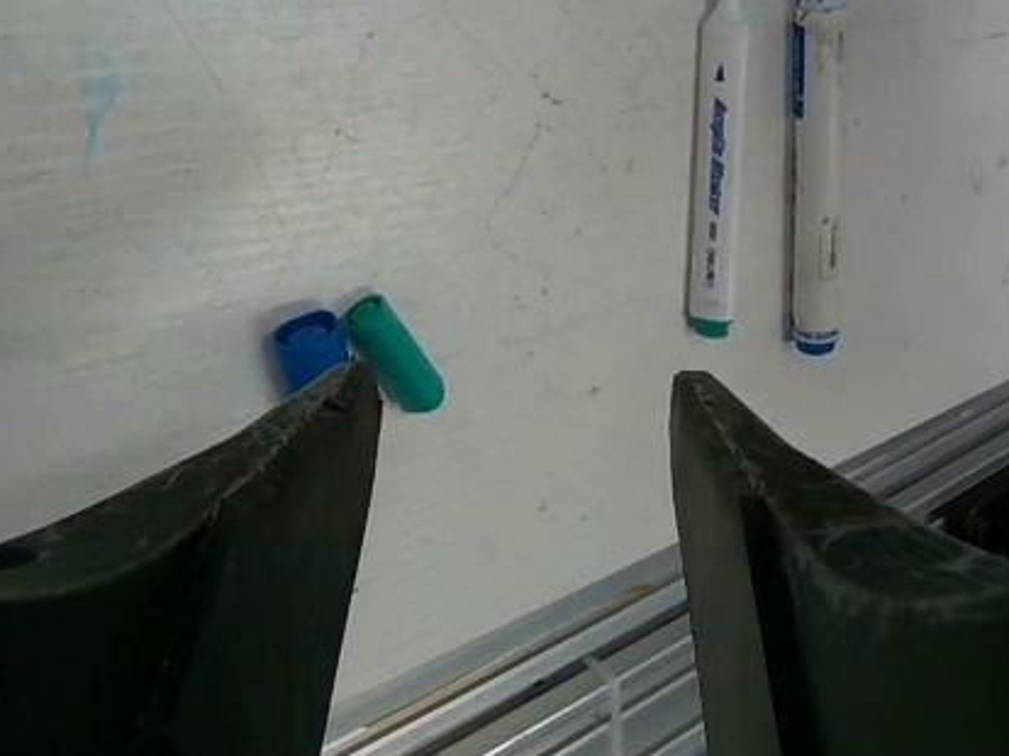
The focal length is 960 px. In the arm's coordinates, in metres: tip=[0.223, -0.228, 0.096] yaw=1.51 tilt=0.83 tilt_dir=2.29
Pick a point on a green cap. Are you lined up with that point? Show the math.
Green cap: at (408, 376)
Going straight down, the gripper lands at: (300, 259)
Offset right in the picture ~ 0.019 m
Offset up in the picture ~ -0.031 m
Picture right, in the arm's axes = (cos(yaw), sin(yaw)) = (cos(1.51), sin(1.51)) = (0.061, 0.998)
Picture up, in the arm's axes = (-sin(yaw), cos(yaw)) = (-0.998, 0.061)
Move = offset right * picture right + offset up * picture up = 0.019 * (0.061, 0.998) + (-0.031) * (-0.998, 0.061) = (0.032, 0.017) m
Goal = tip + move = (0.223, -0.228) + (0.032, 0.017) = (0.255, -0.211) m
Length of the move = sqrt(0.032**2 + 0.017**2) = 0.036 m
Lined up (within 0.02 m)? 0.036 >= 0.02, so no
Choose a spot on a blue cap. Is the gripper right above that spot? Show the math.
Blue cap: at (310, 345)
Going straight down, the gripper lands at: (300, 259)
Offset right in the picture ~ -0.004 m
Offset up in the picture ~ -0.016 m
Picture right, in the arm's axes = (cos(yaw), sin(yaw)) = (cos(1.51), sin(1.51)) = (0.061, 0.998)
Picture up, in the arm's axes = (-sin(yaw), cos(yaw)) = (-0.998, 0.061)
Move = offset right * picture right + offset up * picture up = -0.004 * (0.061, 0.998) + (-0.016) * (-0.998, 0.061) = (0.016, -0.005) m
Goal = tip + move = (0.223, -0.228) + (0.016, -0.005) = (0.239, -0.233) m
Length of the move = sqrt(0.016**2 + (-0.005)**2) = 0.017 m
Lined up (within 0.02 m)? 0.017 < 0.02, so yes
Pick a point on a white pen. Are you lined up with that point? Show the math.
White pen: at (824, 3)
Going straight down, the gripper lands at: (300, 259)
Offset right in the picture ~ 0.153 m
Offset up in the picture ~ 0.050 m
Picture right, in the arm's axes = (cos(yaw), sin(yaw)) = (cos(1.51), sin(1.51)) = (0.061, 0.998)
Picture up, in the arm's axes = (-sin(yaw), cos(yaw)) = (-0.998, 0.061)
Move = offset right * picture right + offset up * picture up = 0.153 * (0.061, 0.998) + 0.050 * (-0.998, 0.061) = (-0.041, 0.156) m
Goal = tip + move = (0.223, -0.228) + (-0.041, 0.156) = (0.182, -0.072) m
Length of the move = sqrt((-0.041)**2 + 0.156**2) = 0.161 m
Lined up (within 0.02 m)? 0.161 >= 0.02, so no
